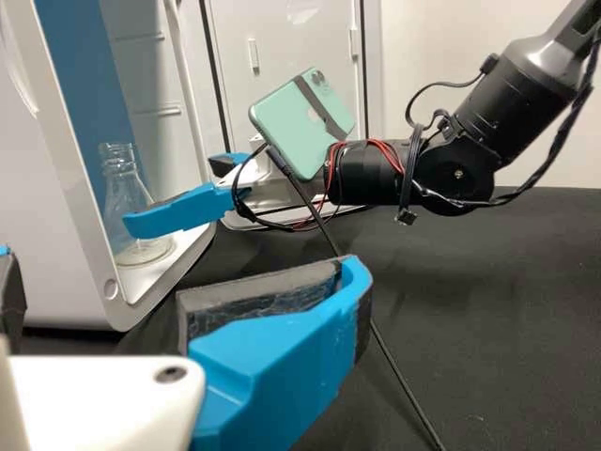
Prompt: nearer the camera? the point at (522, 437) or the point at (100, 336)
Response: The point at (522, 437)

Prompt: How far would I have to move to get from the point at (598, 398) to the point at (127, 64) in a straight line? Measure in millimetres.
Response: 578 mm

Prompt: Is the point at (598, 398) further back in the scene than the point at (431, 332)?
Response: No

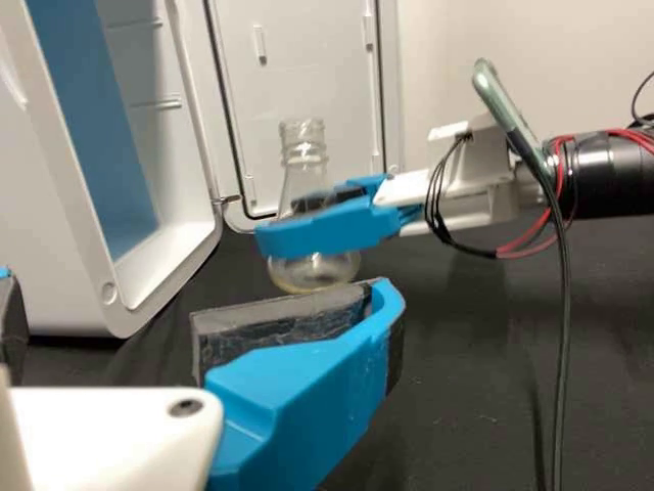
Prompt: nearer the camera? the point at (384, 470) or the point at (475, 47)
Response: The point at (384, 470)

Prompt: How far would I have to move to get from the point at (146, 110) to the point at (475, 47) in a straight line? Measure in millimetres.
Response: 459 mm

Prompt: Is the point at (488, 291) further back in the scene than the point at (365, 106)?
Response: No

